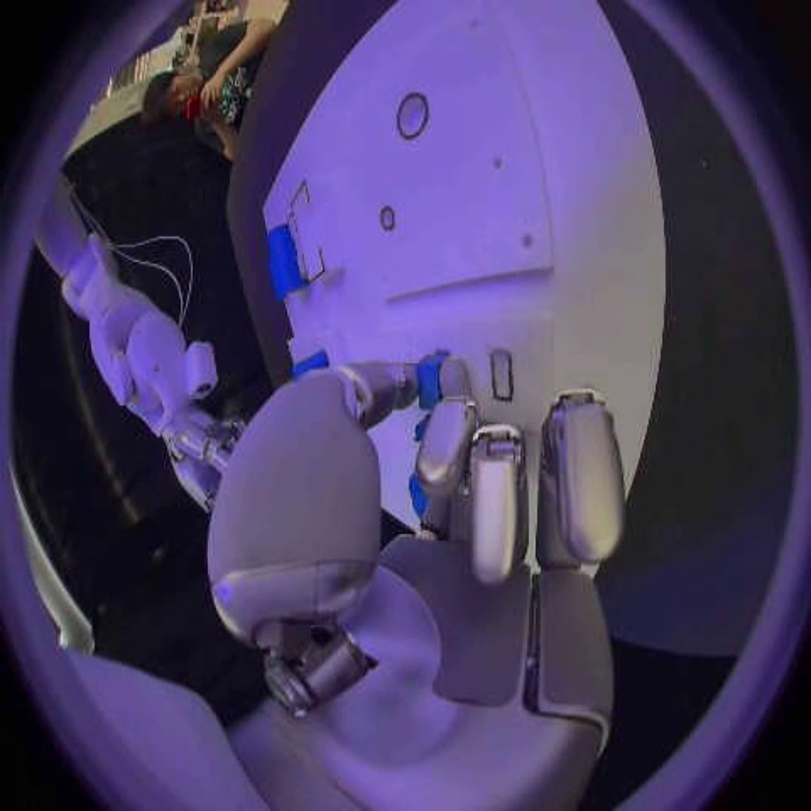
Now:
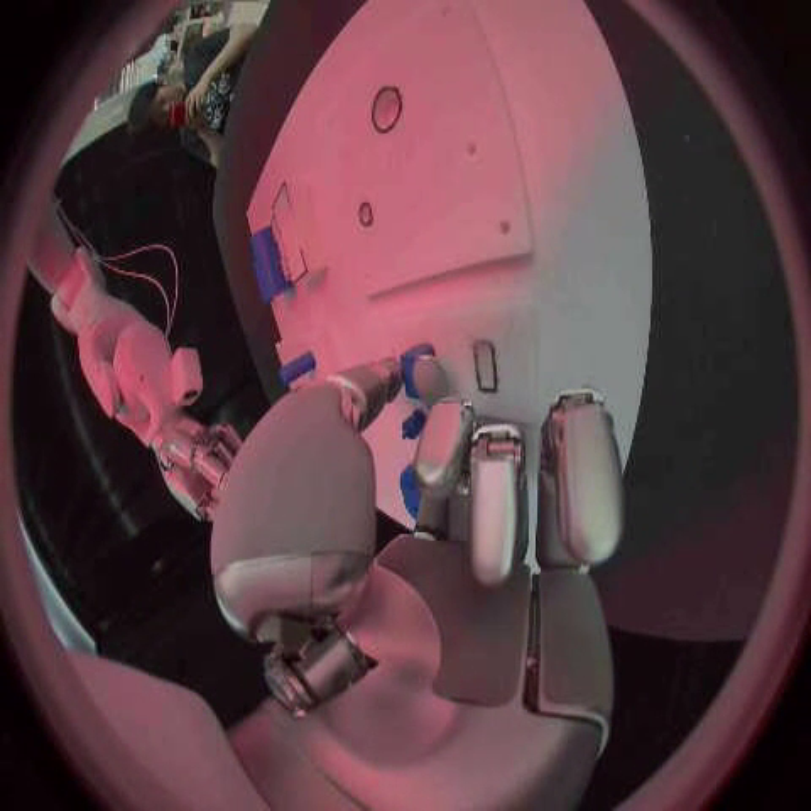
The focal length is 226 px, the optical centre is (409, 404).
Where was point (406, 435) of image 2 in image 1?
[417, 437]
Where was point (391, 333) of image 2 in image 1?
[408, 337]
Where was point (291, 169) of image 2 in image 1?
[311, 169]
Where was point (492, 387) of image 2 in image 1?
[507, 396]
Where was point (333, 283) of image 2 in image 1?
[351, 284]
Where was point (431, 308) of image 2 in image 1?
[450, 315]
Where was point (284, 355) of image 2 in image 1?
[297, 353]
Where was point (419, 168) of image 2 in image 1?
[444, 177]
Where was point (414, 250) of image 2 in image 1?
[436, 258]
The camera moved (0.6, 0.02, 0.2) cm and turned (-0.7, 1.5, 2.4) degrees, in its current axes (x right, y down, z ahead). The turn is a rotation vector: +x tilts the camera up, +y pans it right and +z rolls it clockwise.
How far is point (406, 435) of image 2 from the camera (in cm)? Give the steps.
Same point in image 1: (417, 437)
Lens distortion: small
With the camera's turn undone = (417, 437) rotated by (0.7, -1.5, -2.4) degrees = (412, 434)
Parallax in x = 412 - 406 = 6 px, too small to triangulate
Estimated depth ≈ 16.3 cm
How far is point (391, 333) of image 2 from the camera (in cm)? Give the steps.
Same point in image 1: (408, 337)
Lens distortion: too large to triangulate
Estimated depth ≈ 14.9 cm
